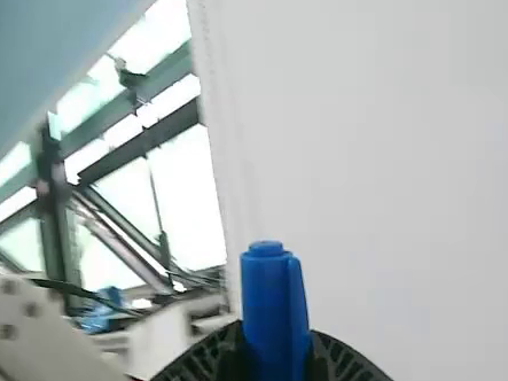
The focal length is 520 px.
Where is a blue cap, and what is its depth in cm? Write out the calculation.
Pixel: (274, 301)
Opposite edges: (245, 336), (309, 332)
Apparent span = sqrt((309 - 245)^2 + (336 - 332)^2) = 64 px
Physical span ≈ 1.5 cm
Depth = focal length * physical span / apparent span = 520 * 1.5 / 64 = 12.2 cm
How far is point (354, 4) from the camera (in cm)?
60.3
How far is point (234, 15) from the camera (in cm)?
73.8
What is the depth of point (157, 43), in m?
1.063
